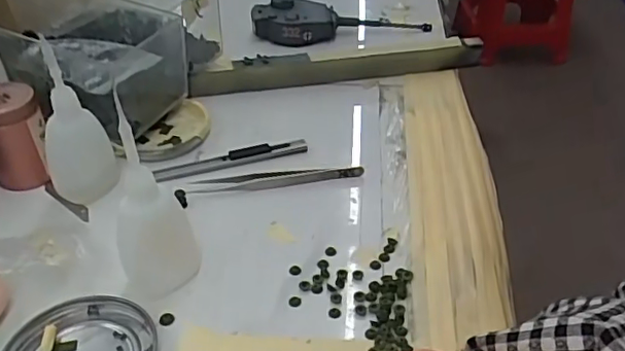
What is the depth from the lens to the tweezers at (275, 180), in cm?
42.9
